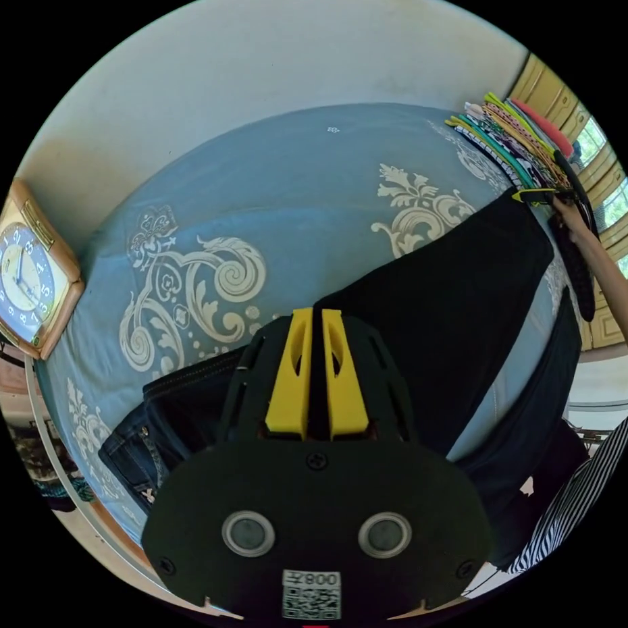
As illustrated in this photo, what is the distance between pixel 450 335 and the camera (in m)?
0.189

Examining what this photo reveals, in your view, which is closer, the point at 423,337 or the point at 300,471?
the point at 300,471

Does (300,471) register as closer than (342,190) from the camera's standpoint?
Yes

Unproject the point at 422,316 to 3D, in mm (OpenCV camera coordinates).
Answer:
(122, 2, 193)

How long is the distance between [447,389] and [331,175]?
1.013 feet

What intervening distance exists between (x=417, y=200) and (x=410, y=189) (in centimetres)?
2.3

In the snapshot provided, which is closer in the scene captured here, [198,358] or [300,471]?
[300,471]

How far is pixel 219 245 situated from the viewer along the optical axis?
197 mm

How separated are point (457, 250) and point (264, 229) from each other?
0.254 metres

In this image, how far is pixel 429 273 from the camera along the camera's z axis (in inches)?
8.00

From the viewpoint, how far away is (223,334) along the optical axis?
18.0 cm

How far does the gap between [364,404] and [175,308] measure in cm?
21.6

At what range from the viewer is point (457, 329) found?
191 millimetres

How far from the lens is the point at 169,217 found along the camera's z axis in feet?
0.667

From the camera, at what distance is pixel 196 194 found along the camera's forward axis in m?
0.210

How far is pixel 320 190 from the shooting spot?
213mm

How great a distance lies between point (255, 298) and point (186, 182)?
0.781ft

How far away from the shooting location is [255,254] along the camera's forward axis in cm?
19.6

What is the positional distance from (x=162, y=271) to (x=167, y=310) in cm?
5.4

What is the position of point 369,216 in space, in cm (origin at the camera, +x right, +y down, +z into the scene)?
(6.8, -11.9, 20.8)

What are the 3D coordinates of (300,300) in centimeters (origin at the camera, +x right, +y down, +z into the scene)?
(-1.3, -1.4, 18.8)
